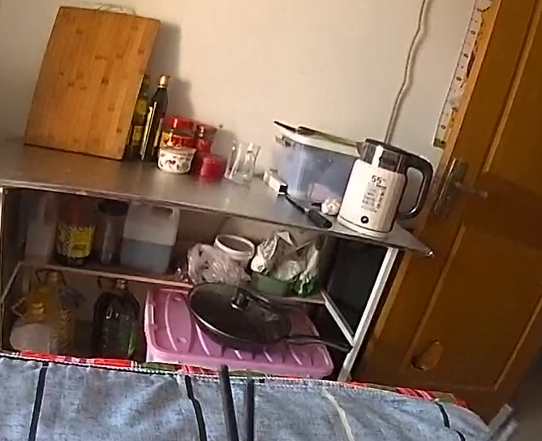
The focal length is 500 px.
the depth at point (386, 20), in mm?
Close to 1579 mm.

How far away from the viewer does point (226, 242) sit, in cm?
Close to 165.7 cm.

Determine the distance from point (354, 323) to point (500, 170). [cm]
I get 66.8 cm.

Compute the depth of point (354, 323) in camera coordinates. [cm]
Approximately 147.7 cm.

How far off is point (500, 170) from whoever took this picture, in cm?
Depth: 143.6 cm.

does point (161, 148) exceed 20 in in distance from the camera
Yes.

